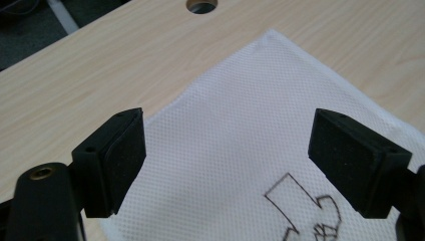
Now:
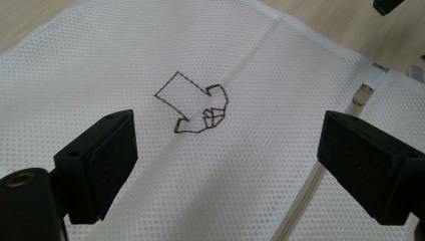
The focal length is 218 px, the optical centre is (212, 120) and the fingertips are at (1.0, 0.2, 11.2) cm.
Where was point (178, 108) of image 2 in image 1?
[288, 216]
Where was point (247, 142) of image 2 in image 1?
out of view
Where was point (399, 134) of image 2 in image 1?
out of view
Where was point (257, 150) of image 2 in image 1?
out of view
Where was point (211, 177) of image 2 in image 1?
out of view
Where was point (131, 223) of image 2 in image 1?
out of view
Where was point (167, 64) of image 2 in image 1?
[278, 163]
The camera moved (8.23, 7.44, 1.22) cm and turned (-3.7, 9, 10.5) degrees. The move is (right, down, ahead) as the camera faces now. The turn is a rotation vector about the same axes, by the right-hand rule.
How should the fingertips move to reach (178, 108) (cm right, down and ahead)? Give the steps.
Same point in image 1: (288, 216)
Lens distortion: small
Without the rotation = (288, 216) rotated by (3.7, -9, -10.5) degrees = (264, 185)
Shift in x = 264 − 178 = 86 px
Pixels from centre = 264 − 212 = 52 px
Depth = (focal length × move right − pixels from centre × move ahead) ÷ shift = (218 × 8.23 − 52 × 1.22) ÷ 86 = (1794.14 − 63.44) ÷ 86 = 1730.7 ÷ 86 = 20.1 cm
Right of the camera = (x − centre x) × depth ÷ focal length = (178 − 212) × 20.1 ÷ 218 = -3.1 cm
Down from the camera = (y − centre y) × depth ÷ focal length = (108 − 120) × 20.1 ÷ 218 = -1.1 cm
Offset = (right, down, depth) − fingertips = (-3.1, -1.1, 20.1) − (1.0, 0.2, 11.2) = (-4.1, -1.3, 8.9) cm
Between the fingers? no
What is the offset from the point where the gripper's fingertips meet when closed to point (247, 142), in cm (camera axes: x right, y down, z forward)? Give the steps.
Same point in image 1: out of view, so can't triangulate
Estimated depth ≈ 19.2 cm
Right of the camera = (x − centre x) × depth ÷ focal length = (247 − 212) × 19.2 ÷ 218 = 3.1 cm
Down from the camera = (y − centre y) × depth ÷ focal length = (142 − 120) × 19.2 ÷ 218 = 1.9 cm
Offset = (right, down, depth) − fingertips = (3.1, 1.9, 19.2) − (1.0, 0.2, 11.2) = (2.1, 1.7, 8.0) cm
Between the fingers? no
